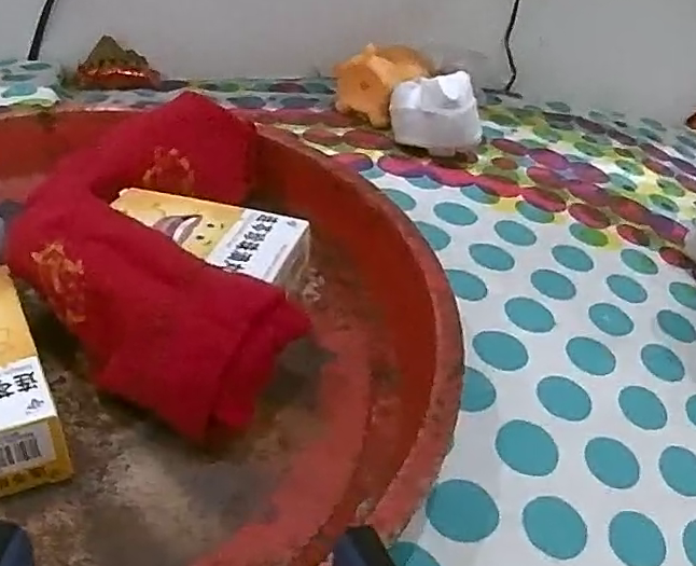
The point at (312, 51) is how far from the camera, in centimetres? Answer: 50.2
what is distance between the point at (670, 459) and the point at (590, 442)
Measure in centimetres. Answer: 3.7
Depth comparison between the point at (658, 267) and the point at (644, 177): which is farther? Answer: point at (644, 177)
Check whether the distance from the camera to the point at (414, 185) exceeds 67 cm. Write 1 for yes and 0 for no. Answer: 0
